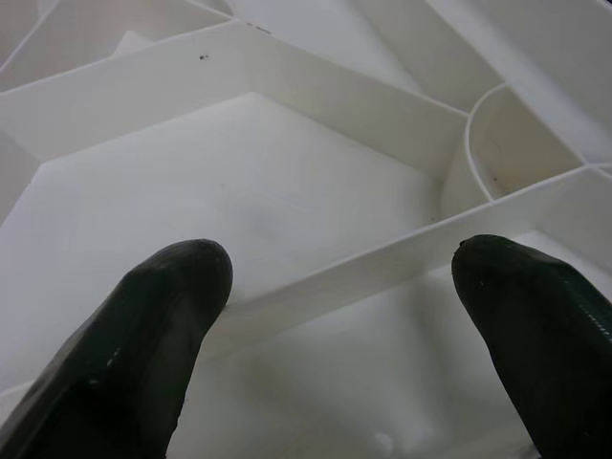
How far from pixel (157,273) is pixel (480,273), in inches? around 2.7 in
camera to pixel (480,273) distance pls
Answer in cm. around 8.8 cm
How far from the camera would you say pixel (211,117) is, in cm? around 17.6 cm
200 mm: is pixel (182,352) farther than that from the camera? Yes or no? no
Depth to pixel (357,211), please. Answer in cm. around 14.3 cm
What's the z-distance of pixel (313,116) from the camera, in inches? around 6.7 in
